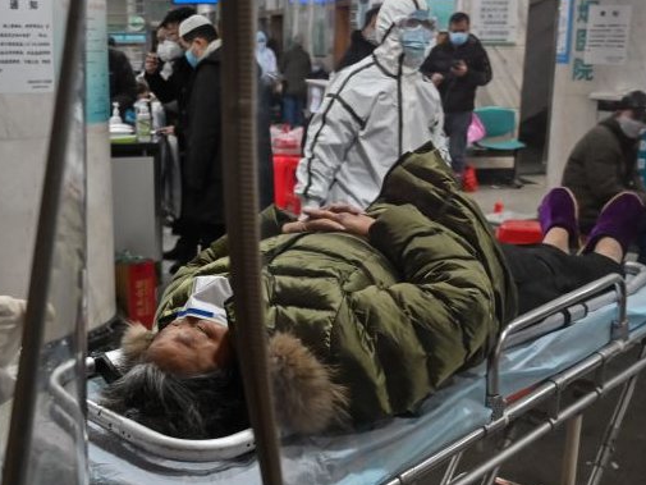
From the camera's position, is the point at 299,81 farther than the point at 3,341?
Yes

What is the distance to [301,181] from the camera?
294cm

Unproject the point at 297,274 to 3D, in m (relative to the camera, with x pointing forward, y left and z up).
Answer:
(1.75, 0.05, -0.06)

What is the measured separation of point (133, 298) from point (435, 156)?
6.94ft

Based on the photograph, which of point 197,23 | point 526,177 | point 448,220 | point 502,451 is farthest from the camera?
point 526,177

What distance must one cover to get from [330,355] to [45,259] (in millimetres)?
1061

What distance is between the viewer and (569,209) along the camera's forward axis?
3684 mm

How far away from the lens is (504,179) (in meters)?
7.85

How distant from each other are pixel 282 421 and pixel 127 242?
396 centimetres

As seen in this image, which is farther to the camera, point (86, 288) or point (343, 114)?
point (343, 114)

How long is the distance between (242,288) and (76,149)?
0.22 meters

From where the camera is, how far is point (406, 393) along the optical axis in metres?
1.78

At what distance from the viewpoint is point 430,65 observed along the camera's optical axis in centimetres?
703

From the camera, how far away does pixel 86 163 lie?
786 millimetres

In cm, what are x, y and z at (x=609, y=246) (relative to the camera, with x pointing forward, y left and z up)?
(359, -111, -2)

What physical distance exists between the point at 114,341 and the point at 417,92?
2.29m

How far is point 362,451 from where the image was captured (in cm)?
167

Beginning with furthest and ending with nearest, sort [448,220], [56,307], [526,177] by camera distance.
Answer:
[526,177] > [448,220] > [56,307]

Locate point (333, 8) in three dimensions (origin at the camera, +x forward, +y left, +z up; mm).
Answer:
(2995, -31, 764)

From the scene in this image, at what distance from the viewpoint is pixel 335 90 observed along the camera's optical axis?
12.0 feet

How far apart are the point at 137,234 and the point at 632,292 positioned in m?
2.72

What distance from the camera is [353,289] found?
203 cm

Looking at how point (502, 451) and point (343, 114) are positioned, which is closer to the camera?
point (502, 451)
